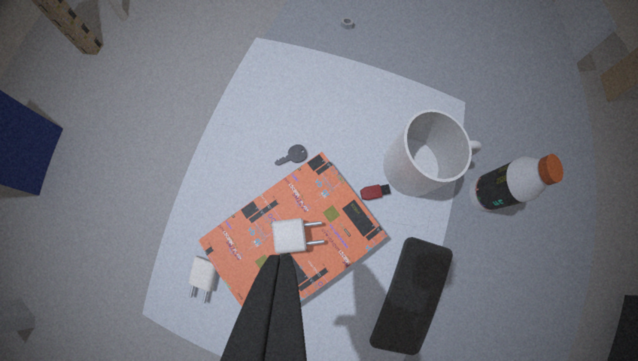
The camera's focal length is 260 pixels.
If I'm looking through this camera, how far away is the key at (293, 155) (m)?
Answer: 0.32 m
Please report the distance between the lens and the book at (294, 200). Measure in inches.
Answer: 11 in
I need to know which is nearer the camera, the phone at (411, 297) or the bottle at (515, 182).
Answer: The bottle
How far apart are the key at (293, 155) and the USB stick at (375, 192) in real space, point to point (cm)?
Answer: 11 cm
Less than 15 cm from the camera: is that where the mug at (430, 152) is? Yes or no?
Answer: No
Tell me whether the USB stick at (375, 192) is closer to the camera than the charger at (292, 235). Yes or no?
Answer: No
